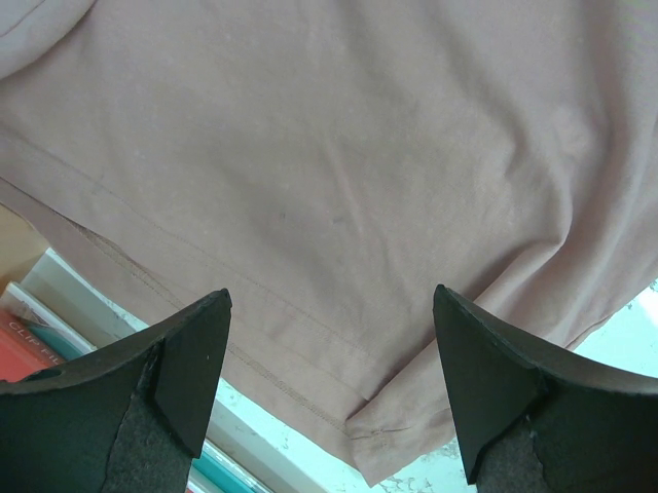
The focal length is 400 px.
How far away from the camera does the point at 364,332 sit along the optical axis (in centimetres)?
25.3

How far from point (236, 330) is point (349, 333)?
0.07m

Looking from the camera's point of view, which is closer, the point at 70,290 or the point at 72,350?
the point at 72,350

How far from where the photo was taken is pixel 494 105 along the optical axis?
21.4 centimetres

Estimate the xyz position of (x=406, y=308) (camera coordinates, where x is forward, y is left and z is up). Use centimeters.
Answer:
(24.8, -4.4, -3.7)

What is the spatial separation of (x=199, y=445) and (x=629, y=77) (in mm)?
257

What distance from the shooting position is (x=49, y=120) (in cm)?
22.9

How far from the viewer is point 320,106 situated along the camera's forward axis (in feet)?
0.72

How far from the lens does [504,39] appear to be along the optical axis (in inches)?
8.05

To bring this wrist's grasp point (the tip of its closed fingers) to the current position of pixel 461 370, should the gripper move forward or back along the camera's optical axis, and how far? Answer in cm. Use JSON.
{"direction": "back", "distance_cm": 3.3}

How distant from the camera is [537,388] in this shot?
73 millimetres

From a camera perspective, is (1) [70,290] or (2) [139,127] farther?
(1) [70,290]

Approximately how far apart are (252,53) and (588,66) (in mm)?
176

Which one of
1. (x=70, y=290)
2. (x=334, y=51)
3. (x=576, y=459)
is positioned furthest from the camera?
(x=70, y=290)

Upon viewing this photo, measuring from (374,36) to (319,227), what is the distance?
0.351 ft

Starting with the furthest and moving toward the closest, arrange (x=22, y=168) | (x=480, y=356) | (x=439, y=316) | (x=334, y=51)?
(x=22, y=168), (x=334, y=51), (x=439, y=316), (x=480, y=356)

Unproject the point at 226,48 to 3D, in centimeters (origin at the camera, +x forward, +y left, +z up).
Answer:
(21.5, 5.8, 10.7)

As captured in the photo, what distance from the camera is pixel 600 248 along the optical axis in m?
0.23

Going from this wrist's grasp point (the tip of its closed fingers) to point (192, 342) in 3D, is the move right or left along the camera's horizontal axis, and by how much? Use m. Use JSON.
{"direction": "left", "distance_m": 0.037}

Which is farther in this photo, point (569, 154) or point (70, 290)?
point (70, 290)

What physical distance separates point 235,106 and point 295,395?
7.29 inches

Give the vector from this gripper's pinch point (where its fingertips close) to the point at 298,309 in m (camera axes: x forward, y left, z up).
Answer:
(0.103, 0.021, -0.020)

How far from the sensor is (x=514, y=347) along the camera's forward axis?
0.09m

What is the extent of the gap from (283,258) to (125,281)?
0.10 m

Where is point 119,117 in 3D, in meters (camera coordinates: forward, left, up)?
(0.227, 0.122, 0.074)

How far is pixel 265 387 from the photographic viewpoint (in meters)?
0.27

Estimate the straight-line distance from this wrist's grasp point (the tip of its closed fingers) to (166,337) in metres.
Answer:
0.07
